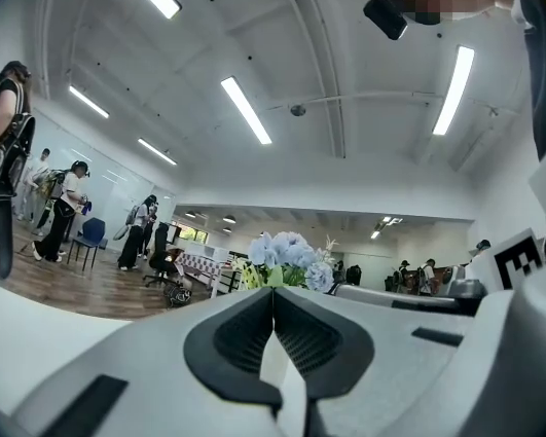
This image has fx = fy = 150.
Would you say the spot at x=205, y=226 or the spot at x=228, y=198 is farther from the camera?
1) the spot at x=205, y=226
2) the spot at x=228, y=198
1) the spot at x=205, y=226

Say how far the spot at x=226, y=132 is from the spot at x=379, y=143.
1) 1.79 meters
2) 3.51 meters
2) 3.51 meters

Distance of the spot at x=183, y=156 from the lens?
1) 2.50 meters
2) 4.81 meters
2) 4.81 meters

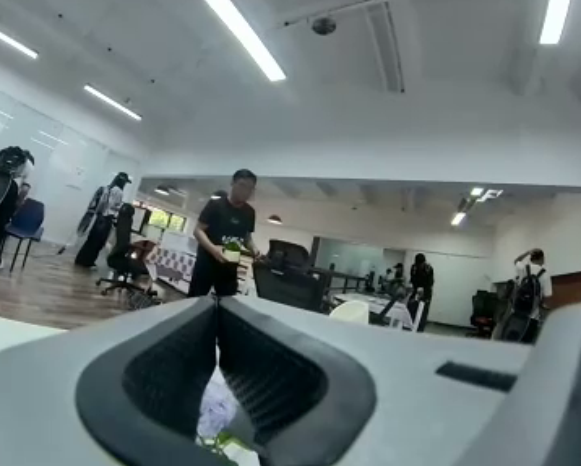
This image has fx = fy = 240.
Say how far the spot at x=338, y=249 is from the spot at x=247, y=56.
1) 0.90 meters
2) 1.91 meters
3) 4.06 meters
3) 4.06 meters

Distance of the spot at x=247, y=56 from the lens?
1) 5.27 meters
2) 9.33 meters
3) 1.68 meters
4) 2.98 meters
4) 2.98 meters

